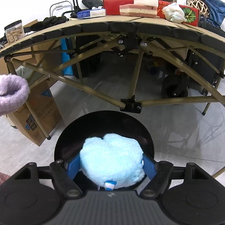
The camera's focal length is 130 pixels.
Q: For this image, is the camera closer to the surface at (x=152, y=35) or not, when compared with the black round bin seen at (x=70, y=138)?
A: Yes.
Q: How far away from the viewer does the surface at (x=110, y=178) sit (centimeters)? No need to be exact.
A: It's 10 cm away.
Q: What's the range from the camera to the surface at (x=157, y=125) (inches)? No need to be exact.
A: Depth: 25 in.
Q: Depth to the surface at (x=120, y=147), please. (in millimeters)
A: Somewhere near 127 mm.
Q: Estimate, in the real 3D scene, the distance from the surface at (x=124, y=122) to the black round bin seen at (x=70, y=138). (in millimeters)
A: approx 148 mm
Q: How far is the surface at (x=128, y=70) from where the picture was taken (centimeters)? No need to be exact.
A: Maybe 108 cm.
